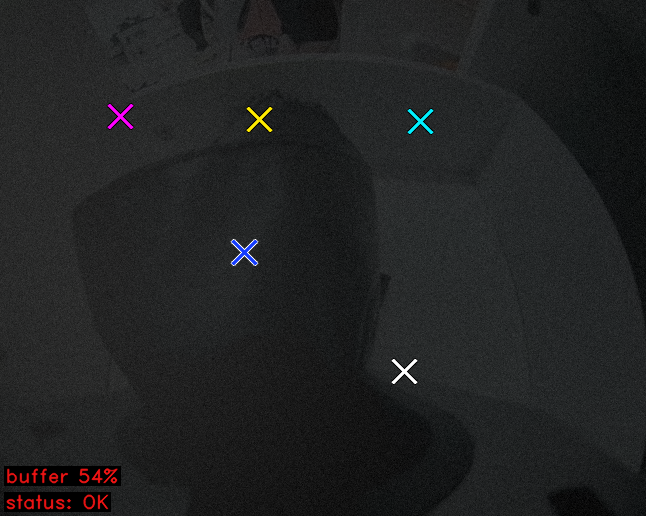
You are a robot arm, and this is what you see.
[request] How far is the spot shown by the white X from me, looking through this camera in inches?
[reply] About 4.1 in from the camera.
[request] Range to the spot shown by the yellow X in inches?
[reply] 2.9 in or so.
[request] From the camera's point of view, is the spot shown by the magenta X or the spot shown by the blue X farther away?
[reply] It's the spot shown by the magenta X.
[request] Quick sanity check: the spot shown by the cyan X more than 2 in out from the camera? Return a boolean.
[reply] True
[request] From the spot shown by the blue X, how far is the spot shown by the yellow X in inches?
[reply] It comes to 2.3 in.
